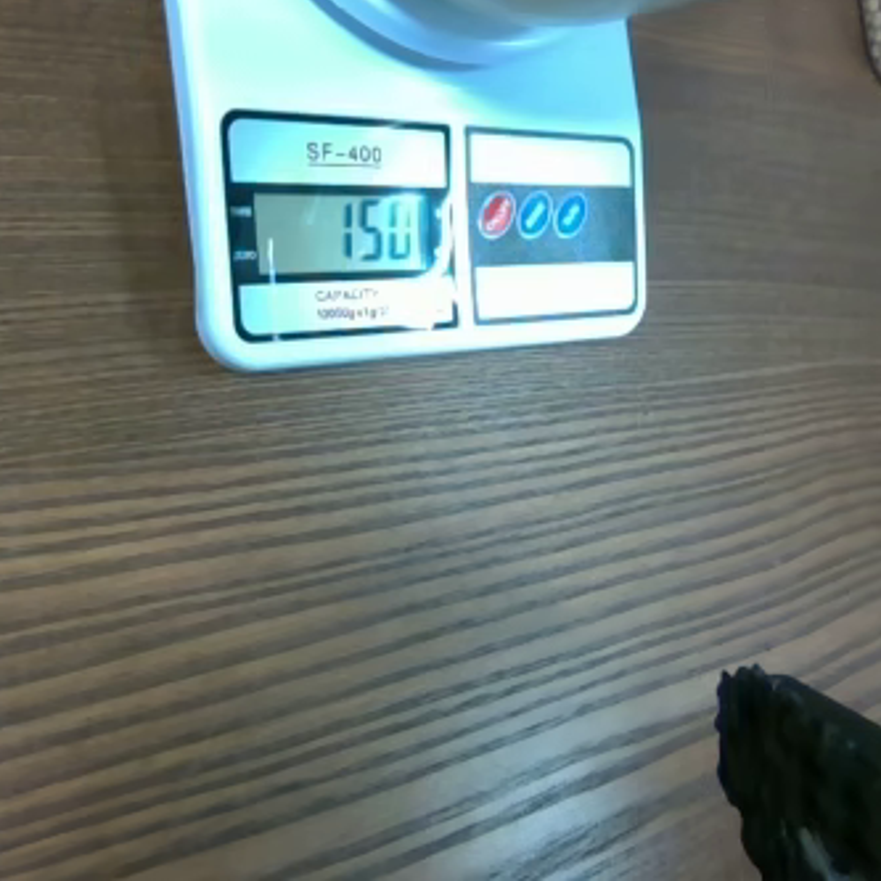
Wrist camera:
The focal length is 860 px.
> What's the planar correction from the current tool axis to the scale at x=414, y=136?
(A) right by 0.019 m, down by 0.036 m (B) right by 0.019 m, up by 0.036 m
B
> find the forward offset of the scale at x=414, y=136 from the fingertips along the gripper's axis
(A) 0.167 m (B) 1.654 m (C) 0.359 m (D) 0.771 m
A
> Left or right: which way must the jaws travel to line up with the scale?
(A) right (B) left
A
